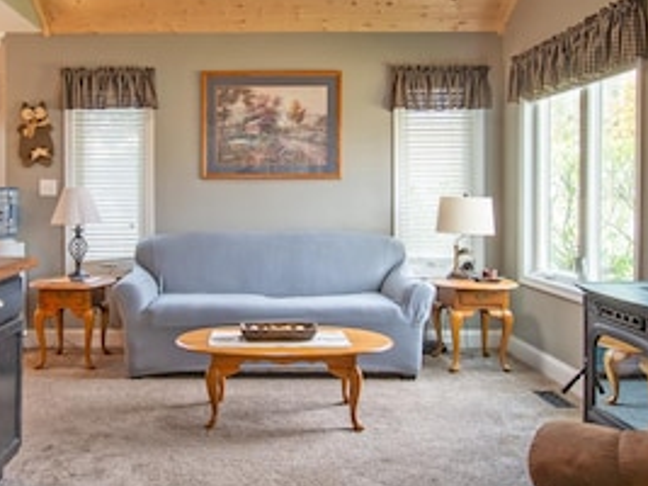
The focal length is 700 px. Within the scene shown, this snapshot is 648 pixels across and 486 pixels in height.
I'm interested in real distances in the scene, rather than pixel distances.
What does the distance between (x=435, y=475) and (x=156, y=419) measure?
60.2 inches

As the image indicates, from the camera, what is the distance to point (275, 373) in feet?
15.4

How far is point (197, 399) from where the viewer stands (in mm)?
4167

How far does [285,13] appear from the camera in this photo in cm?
529

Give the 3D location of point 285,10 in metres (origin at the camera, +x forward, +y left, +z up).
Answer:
(5.27, 0.31, 1.79)

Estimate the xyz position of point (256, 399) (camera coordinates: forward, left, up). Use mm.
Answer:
(4162, 417, -912)

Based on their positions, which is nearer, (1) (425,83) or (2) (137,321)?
(2) (137,321)

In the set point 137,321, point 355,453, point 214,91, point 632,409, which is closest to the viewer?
point 632,409

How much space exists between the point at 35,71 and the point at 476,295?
3.82 m

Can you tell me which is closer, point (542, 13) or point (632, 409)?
point (632, 409)

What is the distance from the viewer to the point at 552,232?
16.7 feet

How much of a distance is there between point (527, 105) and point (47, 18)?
3.71 m

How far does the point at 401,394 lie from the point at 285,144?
7.37 feet

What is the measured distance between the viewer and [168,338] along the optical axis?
464cm

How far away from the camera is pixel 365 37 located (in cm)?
557

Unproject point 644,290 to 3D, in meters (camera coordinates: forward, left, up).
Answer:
(2.90, -1.25, -0.18)

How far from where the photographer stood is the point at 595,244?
4.41 metres

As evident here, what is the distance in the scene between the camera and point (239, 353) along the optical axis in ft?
11.8

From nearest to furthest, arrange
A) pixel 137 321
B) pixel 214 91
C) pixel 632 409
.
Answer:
pixel 632 409 < pixel 137 321 < pixel 214 91

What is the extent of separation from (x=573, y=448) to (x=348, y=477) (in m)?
1.53

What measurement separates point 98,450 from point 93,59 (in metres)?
3.35

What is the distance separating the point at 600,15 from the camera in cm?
394

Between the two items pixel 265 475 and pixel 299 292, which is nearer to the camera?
pixel 265 475
